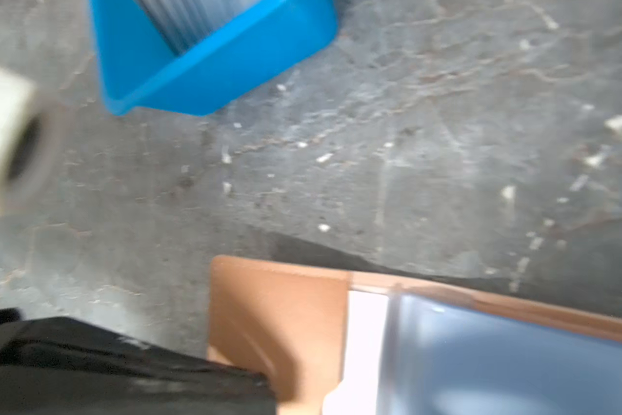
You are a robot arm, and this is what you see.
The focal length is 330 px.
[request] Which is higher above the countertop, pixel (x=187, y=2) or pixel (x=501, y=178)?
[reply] pixel (x=187, y=2)
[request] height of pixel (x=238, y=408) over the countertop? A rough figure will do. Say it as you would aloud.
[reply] thirty-eight millimetres
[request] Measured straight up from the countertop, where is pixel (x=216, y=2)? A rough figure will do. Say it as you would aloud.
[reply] twenty-seven millimetres
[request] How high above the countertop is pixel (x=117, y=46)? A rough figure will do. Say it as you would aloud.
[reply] thirty-seven millimetres
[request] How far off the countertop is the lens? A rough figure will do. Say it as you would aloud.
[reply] one hundred seventeen millimetres
